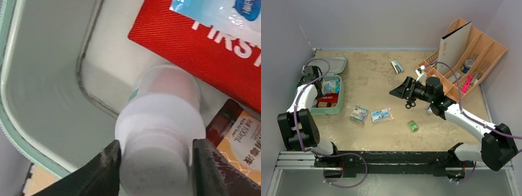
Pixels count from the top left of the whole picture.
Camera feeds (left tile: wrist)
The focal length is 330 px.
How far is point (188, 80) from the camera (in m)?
0.204
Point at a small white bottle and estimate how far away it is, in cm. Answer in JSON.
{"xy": [161, 122], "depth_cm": 13.9}
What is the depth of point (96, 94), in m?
0.251
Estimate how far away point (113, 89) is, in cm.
24.6
